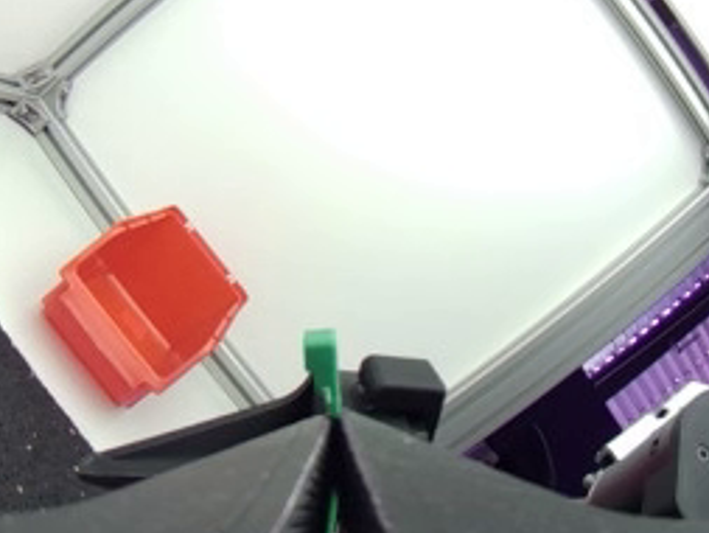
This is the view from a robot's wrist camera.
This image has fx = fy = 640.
**Question:** Tell me the distance between the camera and the spot at column 374, row 1. Answer in cm.
**Answer:** 80.7 cm

**Question:** What distance separates the spot at column 130, row 144 from the spot at column 292, row 57, in cm?
**Answer:** 25.7 cm

**Question:** Distance between the spot at column 396, row 399 and the spot at column 374, row 1 please
Answer in cm.
**Answer:** 74.7 cm

**Question:** Is the spot at column 292, row 57 more than 49 cm from where the picture was taken? Return a boolean.
**Answer:** true

